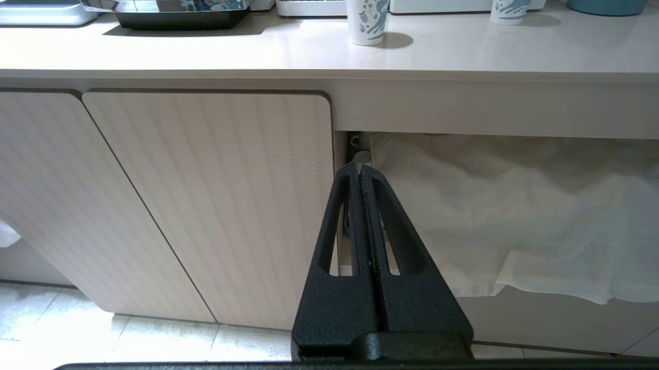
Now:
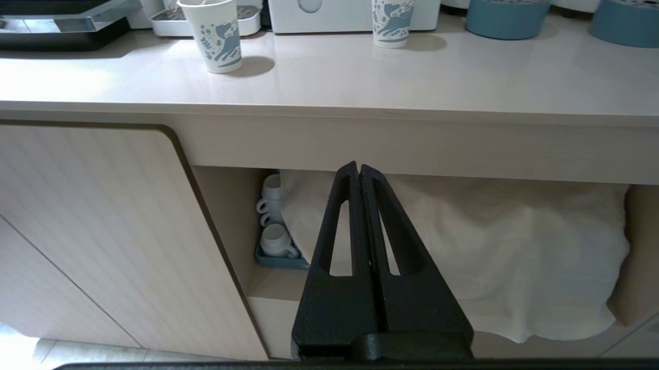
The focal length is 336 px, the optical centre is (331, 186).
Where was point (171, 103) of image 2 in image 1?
[340, 68]
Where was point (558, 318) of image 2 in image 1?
[640, 281]
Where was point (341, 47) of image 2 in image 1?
[463, 24]
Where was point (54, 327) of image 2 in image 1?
[135, 301]
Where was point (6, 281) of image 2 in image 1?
[108, 253]
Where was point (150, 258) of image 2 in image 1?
[262, 225]
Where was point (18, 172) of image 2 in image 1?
[167, 139]
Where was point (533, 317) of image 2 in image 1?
[616, 280]
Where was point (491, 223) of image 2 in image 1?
[580, 191]
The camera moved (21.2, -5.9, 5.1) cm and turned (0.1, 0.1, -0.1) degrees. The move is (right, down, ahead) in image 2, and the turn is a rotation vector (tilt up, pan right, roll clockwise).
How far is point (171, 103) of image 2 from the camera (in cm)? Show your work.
Match in image 1: (340, 68)
Lens distortion: small
Corrected for the turn = (340, 68) rotated by (-0.1, -0.1, 0.1) degrees = (340, 69)
Shift in x = 340 - 171 = 169 px
Pixels from centre = 340 - 331 = 9 px
Depth = (focal length * move right - pixels from centre * move ahead) / shift = (336 * 21.2 - 9 * 5.1) / 169 = (7123.2 - 45.9) / 169 = 7077.3 / 169 = 41.9 cm
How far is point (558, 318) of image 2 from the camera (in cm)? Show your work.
Match in image 1: (640, 281)
Lens distortion: small
Corrected for the turn = (640, 281) rotated by (-0.1, -0.1, 0.1) degrees = (639, 282)
Shift in x = 639 - 558 = 81 px
Pixels from centre = 639 - 331 = 308 px
Depth = (focal length * move right - pixels from centre * move ahead) / shift = (336 * 21.2 - 308 * 5.1) / 81 = (7123.2 - 1570.8) / 81 = 5552.4 / 81 = 68.5 cm
